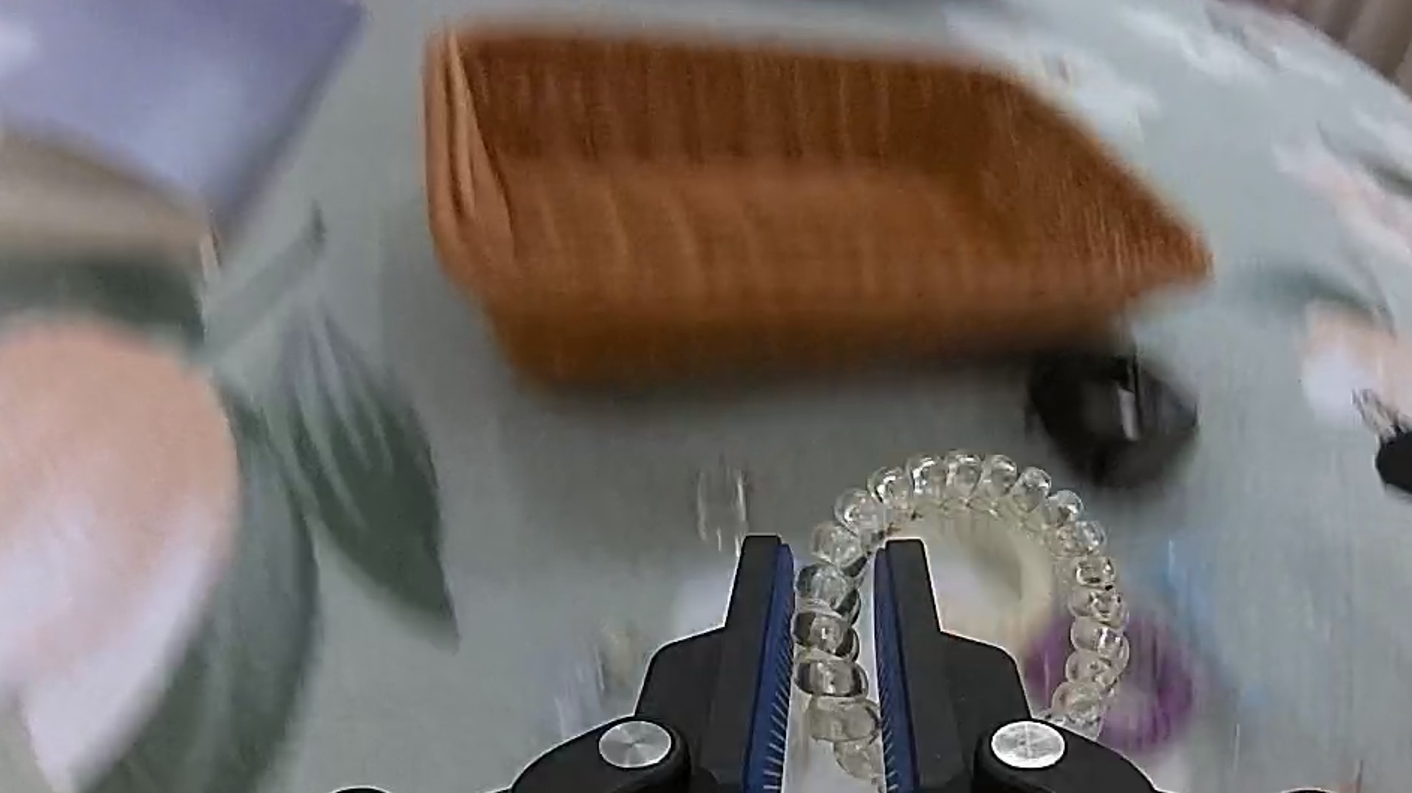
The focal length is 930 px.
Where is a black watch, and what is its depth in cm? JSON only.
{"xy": [1111, 404], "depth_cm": 30.9}
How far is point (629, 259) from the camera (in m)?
0.323
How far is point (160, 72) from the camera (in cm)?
30.9
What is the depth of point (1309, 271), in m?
0.538
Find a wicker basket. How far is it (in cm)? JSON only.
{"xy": [786, 199], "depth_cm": 39.3}
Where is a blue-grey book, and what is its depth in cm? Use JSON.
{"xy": [128, 65], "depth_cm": 29.7}
